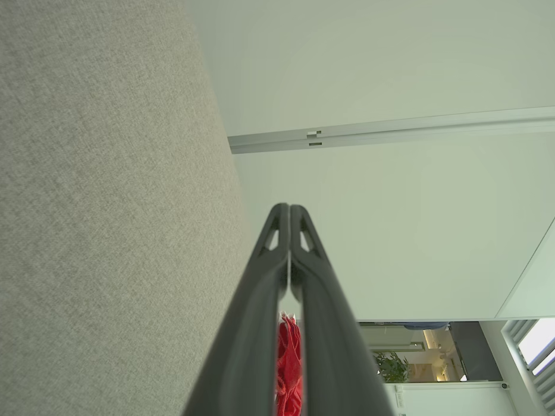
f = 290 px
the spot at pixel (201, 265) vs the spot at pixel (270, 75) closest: the spot at pixel (201, 265)
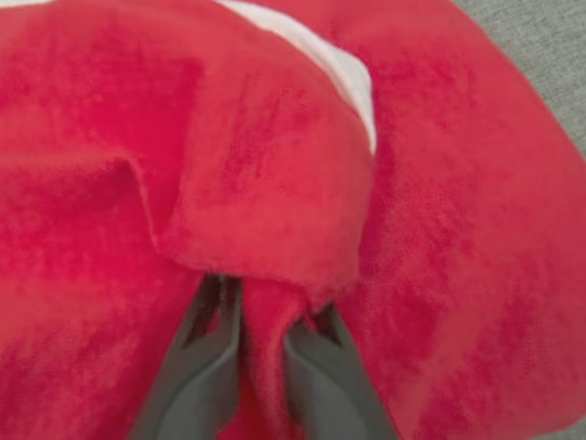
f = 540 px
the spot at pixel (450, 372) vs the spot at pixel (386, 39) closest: the spot at pixel (450, 372)
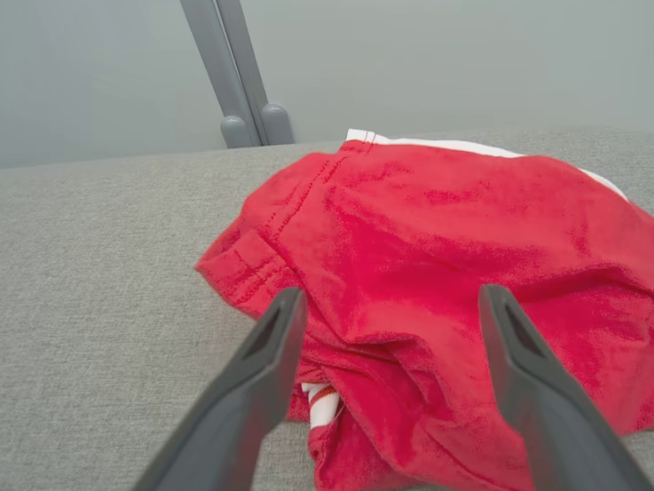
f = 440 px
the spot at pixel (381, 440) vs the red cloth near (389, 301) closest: the spot at pixel (381, 440)
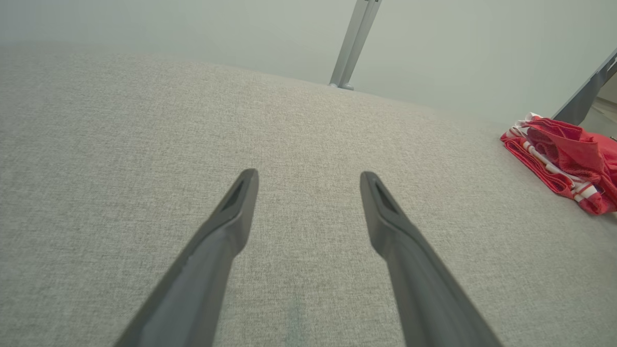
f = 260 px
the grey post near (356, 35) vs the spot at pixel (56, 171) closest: the spot at pixel (56, 171)
